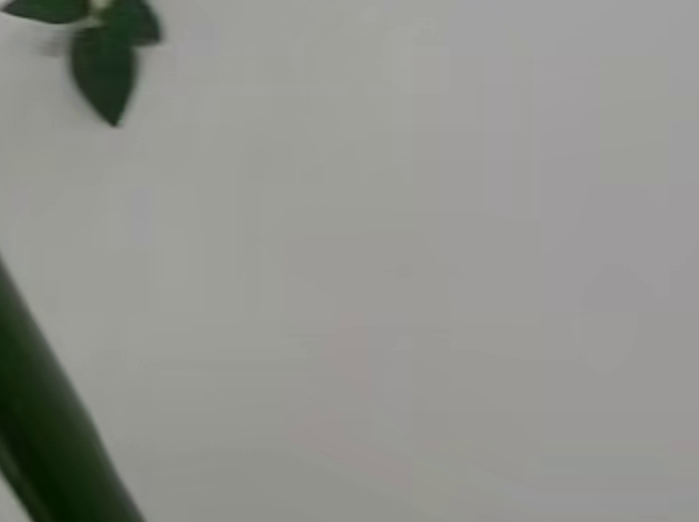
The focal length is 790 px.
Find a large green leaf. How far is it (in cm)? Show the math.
Location: (107, 69)
Endpoints: (75, 76), (133, 76)
Size in the image = 133 - 75 = 58 px
True size: about 3.7 cm
Distance = focal length * true size / size in the image = 790 * 3.7 / 58 = 50.4 cm
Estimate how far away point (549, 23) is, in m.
0.39
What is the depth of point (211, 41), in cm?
47.9
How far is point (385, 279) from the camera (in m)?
0.38
